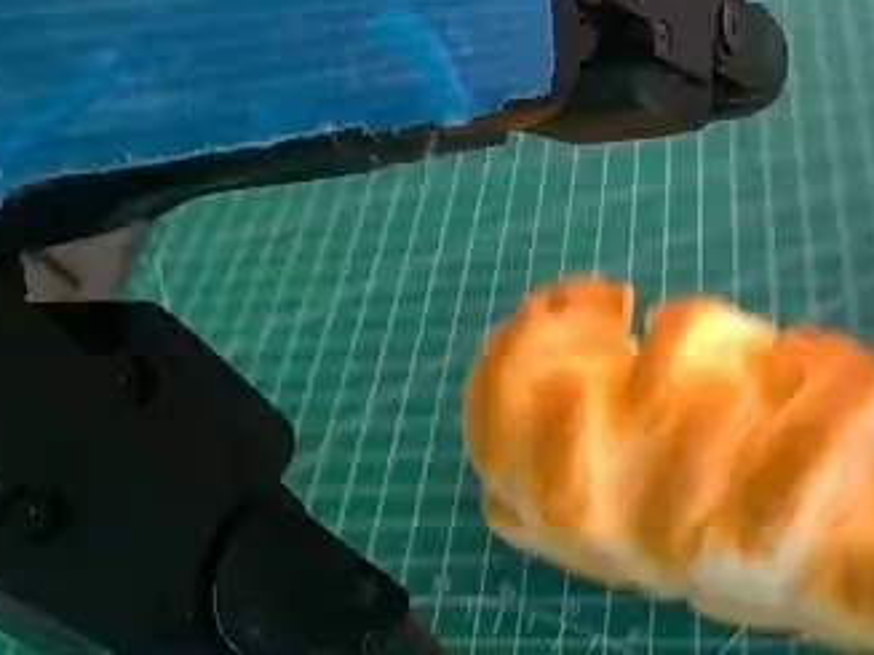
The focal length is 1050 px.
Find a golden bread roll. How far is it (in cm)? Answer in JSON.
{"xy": [811, 485], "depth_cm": 18.9}
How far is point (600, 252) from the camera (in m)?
0.29
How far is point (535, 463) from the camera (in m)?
0.21
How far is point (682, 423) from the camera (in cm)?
20.2
